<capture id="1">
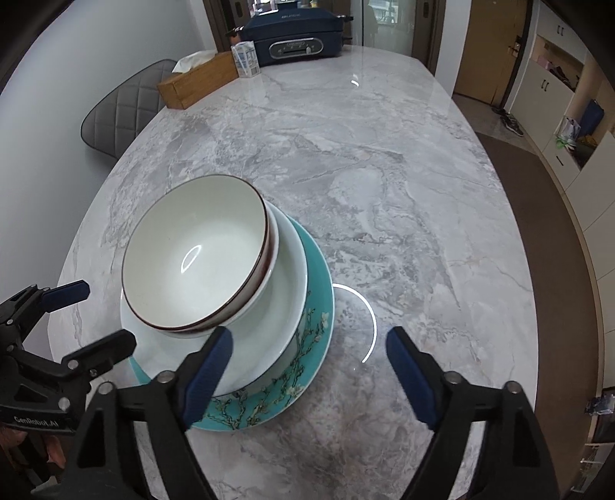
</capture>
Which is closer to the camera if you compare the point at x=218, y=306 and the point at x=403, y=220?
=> the point at x=218, y=306
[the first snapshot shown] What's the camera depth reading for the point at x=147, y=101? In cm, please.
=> about 58.2 cm
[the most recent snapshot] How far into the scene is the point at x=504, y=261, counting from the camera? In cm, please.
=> about 21.5 cm
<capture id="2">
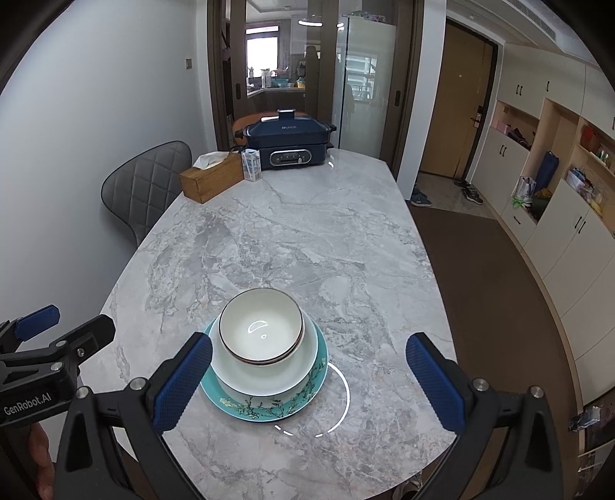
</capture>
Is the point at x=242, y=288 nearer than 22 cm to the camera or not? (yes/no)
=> no
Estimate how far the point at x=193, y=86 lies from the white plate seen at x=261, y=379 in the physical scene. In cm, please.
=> about 193.6 cm
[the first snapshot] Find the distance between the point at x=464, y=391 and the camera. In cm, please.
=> about 6.1 cm
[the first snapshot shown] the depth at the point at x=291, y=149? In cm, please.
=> about 31.3 cm
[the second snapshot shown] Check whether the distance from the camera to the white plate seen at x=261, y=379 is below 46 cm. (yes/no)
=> yes
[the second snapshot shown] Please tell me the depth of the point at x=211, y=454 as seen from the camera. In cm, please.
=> about 25.3 cm
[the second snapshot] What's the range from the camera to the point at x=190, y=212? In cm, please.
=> about 66.0 cm
